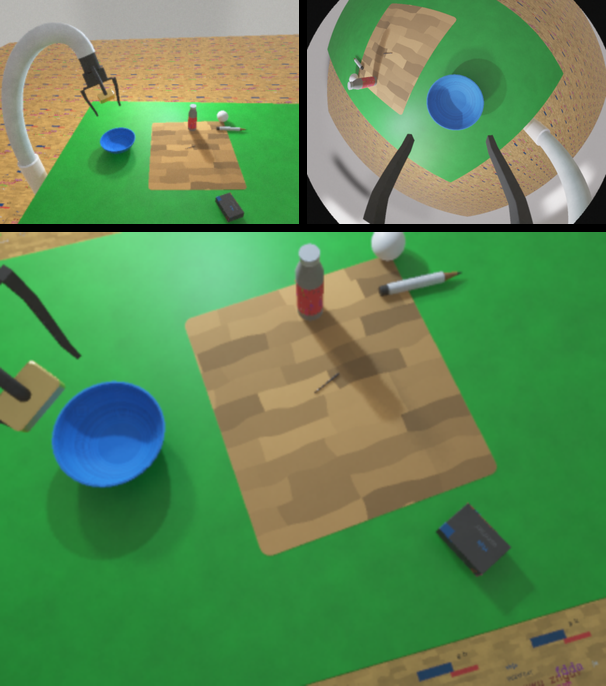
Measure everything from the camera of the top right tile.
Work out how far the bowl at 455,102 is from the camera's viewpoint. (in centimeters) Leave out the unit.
33.0
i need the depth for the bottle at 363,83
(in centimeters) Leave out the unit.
25.5
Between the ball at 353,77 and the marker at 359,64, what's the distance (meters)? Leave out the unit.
0.072
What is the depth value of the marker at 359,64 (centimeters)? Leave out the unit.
29.5
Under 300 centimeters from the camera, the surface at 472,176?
yes
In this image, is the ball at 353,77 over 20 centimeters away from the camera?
yes
